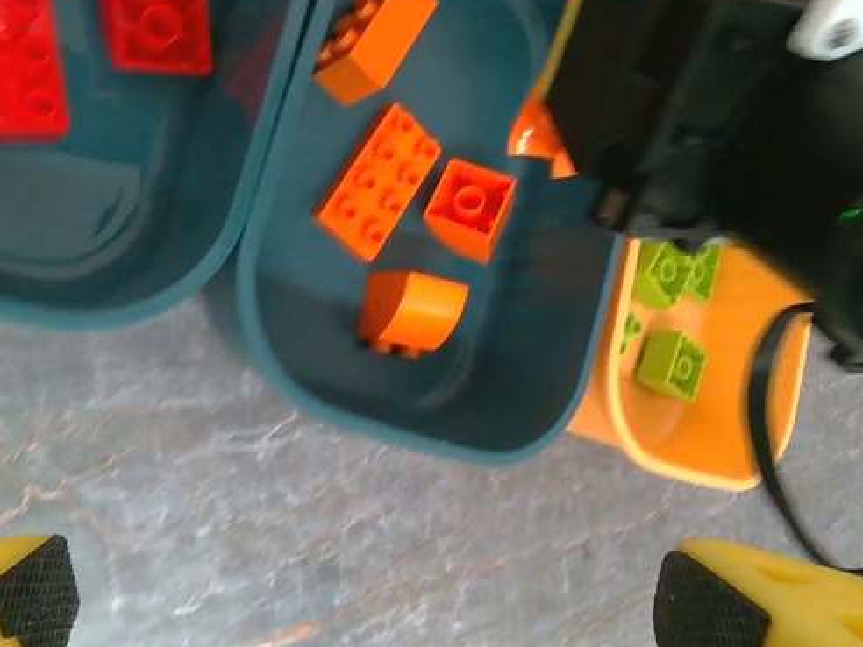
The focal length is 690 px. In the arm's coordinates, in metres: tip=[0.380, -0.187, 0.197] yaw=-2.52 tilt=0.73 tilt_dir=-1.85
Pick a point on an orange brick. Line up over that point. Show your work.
Orange brick: pixel (374, 35)
Going straight down, the gripper lands at: (77, 406)
Gap right in the image ≈ 0.105 m
Gap up in the image ≈ 0.139 m
Image right, in the arm's axes = (cos(yaw), sin(yaw)) = (cos(-2.52), sin(-2.52)) = (-0.813, -0.582)
Image up, in the arm's axes = (-sin(yaw), cos(yaw)) = (0.582, -0.813)
Move = gap right × image right + gap up × image up = 0.105 × (-0.813, -0.582) + 0.139 × (0.582, -0.813) = (-0.004, -0.174) m
Target = tip + move = (0.380, -0.187) + (-0.004, -0.174) = (0.376, -0.361) m
Distance to move = √((-0.004)² + (-0.174)²) = 0.174 m
Lined up before the move (within 0.02 m)? 0.174 ≥ 0.02, so no
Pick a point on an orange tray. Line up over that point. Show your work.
Orange tray: pixel (690, 442)
Going straight down, the gripper lands at: (77, 406)
Gap right in the image ≈ 0.329 m
Gap up in the image ≈ -0.050 m
Image right, in the arm's axes = (cos(yaw), sin(yaw)) = (cos(-2.52), sin(-2.52)) = (-0.813, -0.582)
Image up, in the arm's axes = (-sin(yaw), cos(yaw)) = (0.582, -0.813)
Move = gap right × image right + gap up × image up = 0.329 × (-0.813, -0.582) + (-0.050) × (0.582, -0.813) = (-0.297, -0.151) m
Target = tip + move = (0.380, -0.187) + (-0.297, -0.151) = (0.083, -0.338) m
Distance to move = √((-0.297)² + (-0.151)²) = 0.333 m
Lined up before the move (within 0.02 m)? 0.333 ≥ 0.02, so no
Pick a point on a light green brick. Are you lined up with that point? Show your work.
Light green brick: pixel (670, 369)
Going straight down, the gripper lands at: (77, 406)
Gap right in the image ≈ 0.306 m
Gap up in the image ≈ -0.005 m (measured in the arm's xy plane; from this camera angle, the point appears above the landing spot)
Image right, in the arm's axes = (cos(yaw), sin(yaw)) = (cos(-2.52), sin(-2.52)) = (-0.813, -0.582)
Image up, in the arm's axes = (-sin(yaw), cos(yaw)) = (0.582, -0.813)
Move = gap right × image right + gap up × image up = 0.306 × (-0.813, -0.582) + (-0.005) × (0.582, -0.813) = (-0.252, -0.174) m
Target = tip + move = (0.380, -0.187) + (-0.252, -0.174) = (0.128, -0.361) m
Distance to move = √((-0.252)² + (-0.174)²) = 0.306 m
Lined up (within 0.02 m)? 0.306 ≥ 0.02, so no
